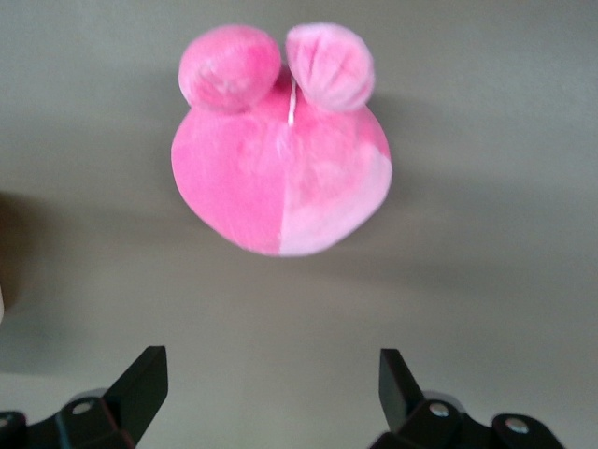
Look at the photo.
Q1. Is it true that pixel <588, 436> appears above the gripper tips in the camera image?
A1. no

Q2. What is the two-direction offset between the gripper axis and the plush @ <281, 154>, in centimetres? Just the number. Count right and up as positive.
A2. [-0.1, 9.7]

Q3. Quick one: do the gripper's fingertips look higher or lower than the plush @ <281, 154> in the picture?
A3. lower

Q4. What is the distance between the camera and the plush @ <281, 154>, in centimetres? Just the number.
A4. 23.1

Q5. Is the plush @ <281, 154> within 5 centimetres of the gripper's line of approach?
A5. no

